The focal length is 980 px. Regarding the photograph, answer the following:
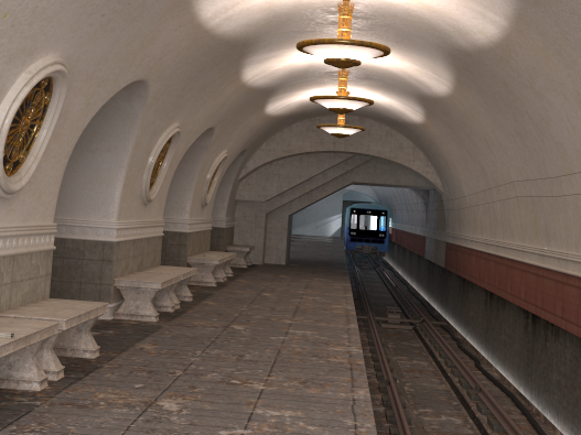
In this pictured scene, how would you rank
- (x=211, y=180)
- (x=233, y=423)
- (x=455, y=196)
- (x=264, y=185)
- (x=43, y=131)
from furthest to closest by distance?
(x=264, y=185) > (x=455, y=196) > (x=211, y=180) > (x=43, y=131) > (x=233, y=423)

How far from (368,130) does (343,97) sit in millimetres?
10080

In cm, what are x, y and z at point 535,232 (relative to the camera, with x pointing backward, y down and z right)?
(-1394, 21, 346)

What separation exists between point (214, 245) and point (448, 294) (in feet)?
20.0

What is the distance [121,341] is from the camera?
10.5 m

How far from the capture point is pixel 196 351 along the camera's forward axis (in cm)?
1016

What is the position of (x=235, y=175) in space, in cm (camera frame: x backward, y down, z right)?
(-2403, -104, -136)

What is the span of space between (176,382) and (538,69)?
5025 millimetres

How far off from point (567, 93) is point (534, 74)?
70 cm

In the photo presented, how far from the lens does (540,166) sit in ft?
41.8

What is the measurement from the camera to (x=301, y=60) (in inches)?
607

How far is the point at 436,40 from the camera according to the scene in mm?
12316

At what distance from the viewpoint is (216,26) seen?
36.2 ft

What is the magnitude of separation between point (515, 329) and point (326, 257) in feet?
58.9

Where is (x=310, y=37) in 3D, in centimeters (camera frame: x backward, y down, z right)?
(-1364, -253, 28)

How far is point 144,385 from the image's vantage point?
811cm

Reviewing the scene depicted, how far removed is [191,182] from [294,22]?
6419 millimetres

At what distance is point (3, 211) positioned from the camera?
810 centimetres

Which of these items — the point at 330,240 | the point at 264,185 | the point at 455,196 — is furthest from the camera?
the point at 330,240

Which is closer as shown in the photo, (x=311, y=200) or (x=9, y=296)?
(x=9, y=296)

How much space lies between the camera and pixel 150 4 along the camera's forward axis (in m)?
8.82

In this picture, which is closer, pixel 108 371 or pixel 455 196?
pixel 108 371

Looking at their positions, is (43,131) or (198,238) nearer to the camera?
(43,131)
